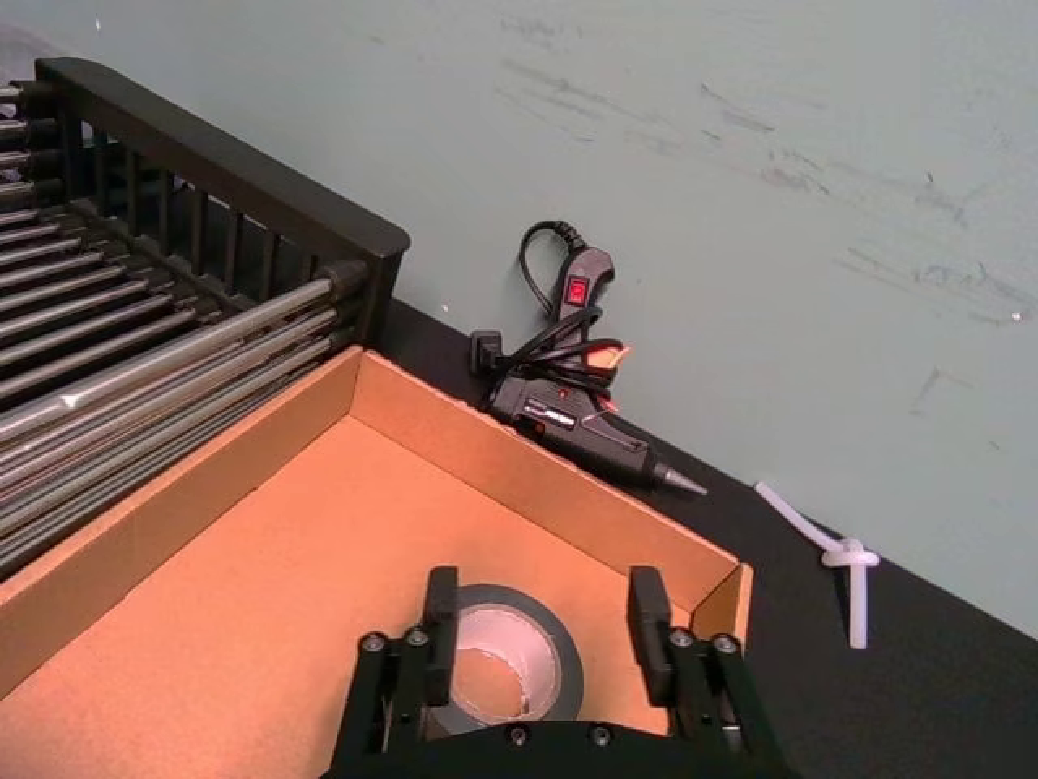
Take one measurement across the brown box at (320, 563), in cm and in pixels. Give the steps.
Physical span ≈ 24.4 cm
Endpoints: (33, 563), (738, 563)
Apparent span = 738 - 33 = 705 px
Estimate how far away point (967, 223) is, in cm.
27.6
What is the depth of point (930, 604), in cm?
34.9
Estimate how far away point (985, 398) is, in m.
0.31
